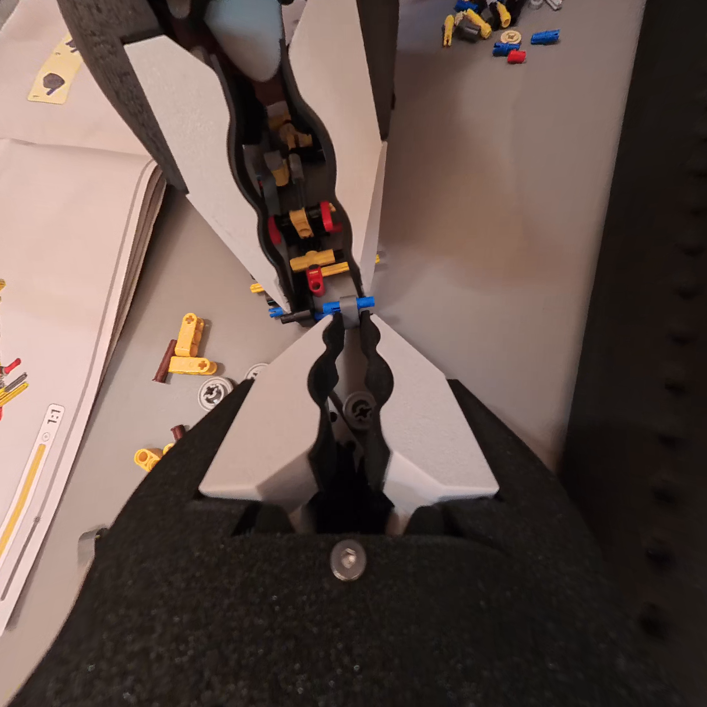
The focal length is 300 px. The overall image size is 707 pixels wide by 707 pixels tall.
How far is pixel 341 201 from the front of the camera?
0.383ft

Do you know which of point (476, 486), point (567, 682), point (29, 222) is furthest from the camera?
point (29, 222)

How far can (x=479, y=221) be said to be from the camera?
168 mm

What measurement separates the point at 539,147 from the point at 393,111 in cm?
9.2

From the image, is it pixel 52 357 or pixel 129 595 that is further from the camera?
pixel 52 357

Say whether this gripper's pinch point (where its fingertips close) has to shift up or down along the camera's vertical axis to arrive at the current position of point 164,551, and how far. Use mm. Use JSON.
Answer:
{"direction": "down", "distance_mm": 50}

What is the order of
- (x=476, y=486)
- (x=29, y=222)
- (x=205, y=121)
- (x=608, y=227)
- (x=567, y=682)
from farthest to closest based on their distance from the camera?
1. (x=29, y=222)
2. (x=608, y=227)
3. (x=205, y=121)
4. (x=476, y=486)
5. (x=567, y=682)

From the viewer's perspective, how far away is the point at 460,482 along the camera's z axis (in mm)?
66

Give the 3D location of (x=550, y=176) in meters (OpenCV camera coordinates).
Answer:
(0.114, -0.102, 0.171)

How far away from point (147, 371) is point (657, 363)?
0.792 ft

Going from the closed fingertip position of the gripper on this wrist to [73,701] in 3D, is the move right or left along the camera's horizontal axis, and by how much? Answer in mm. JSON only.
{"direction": "left", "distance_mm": 35}

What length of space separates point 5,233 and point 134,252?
88 millimetres

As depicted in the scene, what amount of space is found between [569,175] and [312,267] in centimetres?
15.7

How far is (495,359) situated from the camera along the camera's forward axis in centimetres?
14.9

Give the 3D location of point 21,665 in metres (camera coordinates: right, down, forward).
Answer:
(-0.147, 0.138, 0.131)

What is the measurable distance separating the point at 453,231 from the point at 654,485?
0.143 m

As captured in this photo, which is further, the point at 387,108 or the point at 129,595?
the point at 387,108

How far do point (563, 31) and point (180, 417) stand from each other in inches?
13.30

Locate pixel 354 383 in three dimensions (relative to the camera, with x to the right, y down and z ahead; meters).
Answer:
(0.001, 0.015, 0.152)

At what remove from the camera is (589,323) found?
0.477ft

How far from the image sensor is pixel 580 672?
0.039m

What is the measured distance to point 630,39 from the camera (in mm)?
190

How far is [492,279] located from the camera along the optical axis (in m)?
0.159

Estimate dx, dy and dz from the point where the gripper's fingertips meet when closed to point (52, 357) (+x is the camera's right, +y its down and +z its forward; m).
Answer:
(-0.164, 0.017, 0.009)

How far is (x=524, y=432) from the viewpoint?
140mm

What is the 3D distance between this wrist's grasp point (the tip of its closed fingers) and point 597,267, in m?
0.132

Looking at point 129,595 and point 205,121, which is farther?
point 205,121
